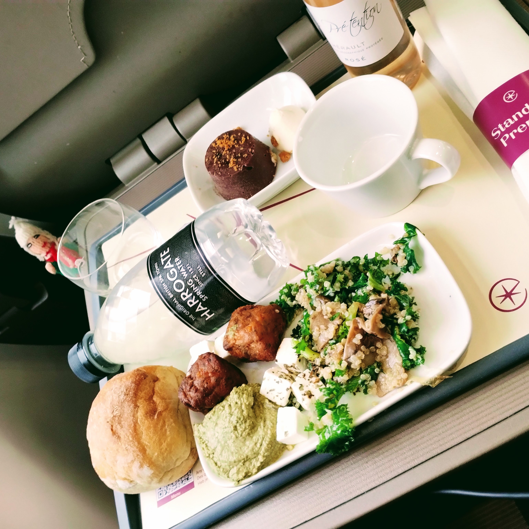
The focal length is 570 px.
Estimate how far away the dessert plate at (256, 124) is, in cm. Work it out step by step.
Endpoints: (187, 187), (315, 98)
True span ≈ 11.7 cm
Apparent span = √((315 - 187)² + (187 - 98)²) = 156 px
Depth = focal length × true span / apparent span = 570 × 11.7 / 156 = 42.8 cm
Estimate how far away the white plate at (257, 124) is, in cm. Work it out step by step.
Endpoints: (188, 189), (315, 99)
True span ≈ 11.7 cm
Apparent span = √((315 - 188)² + (189 - 99)²) = 156 px
Depth = focal length × true span / apparent span = 570 × 11.7 / 156 = 42.8 cm
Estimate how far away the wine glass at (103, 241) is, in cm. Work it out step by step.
Endpoints: (67, 277), (138, 211)
True span ≈ 7.2 cm
Apparent span = √((138 - 67)² + (277 - 211)²) = 97 px
Depth = focal length × true span / apparent span = 570 × 7.2 / 97 = 42.3 cm
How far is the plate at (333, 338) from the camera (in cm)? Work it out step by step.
Endpoints: (202, 466), (448, 272)
True span ≈ 18.4 cm
Apparent span = √((448 - 202)² + (466 - 272)²) = 313 px
Depth = focal length × true span / apparent span = 570 × 18.4 / 313 = 33.5 cm
